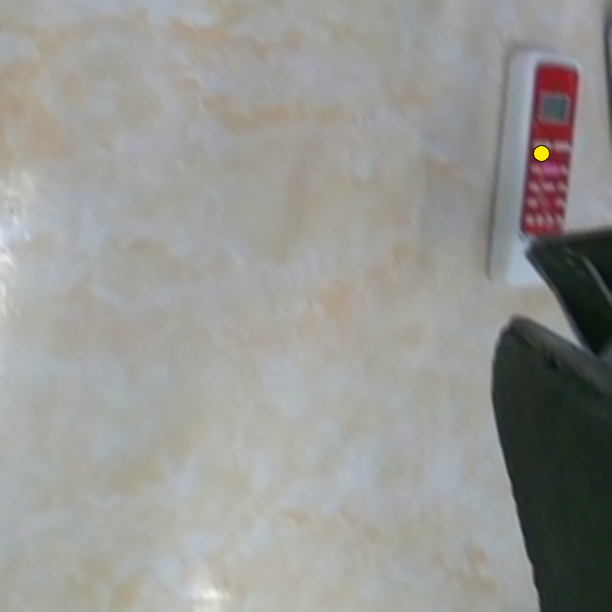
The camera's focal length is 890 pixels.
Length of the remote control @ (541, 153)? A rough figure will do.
It's 14 centimetres long.
